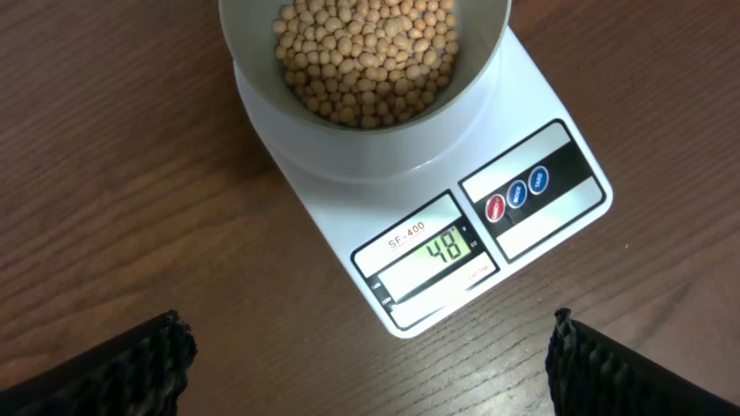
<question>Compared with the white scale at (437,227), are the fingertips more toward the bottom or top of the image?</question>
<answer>bottom</answer>
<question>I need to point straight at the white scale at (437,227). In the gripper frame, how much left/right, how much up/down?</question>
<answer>37 millimeters to the right, 30 millimeters down</answer>
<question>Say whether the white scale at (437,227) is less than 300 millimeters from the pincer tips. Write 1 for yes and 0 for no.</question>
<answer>1</answer>
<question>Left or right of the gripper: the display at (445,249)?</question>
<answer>right</answer>
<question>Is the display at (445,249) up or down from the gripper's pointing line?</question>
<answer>down</answer>
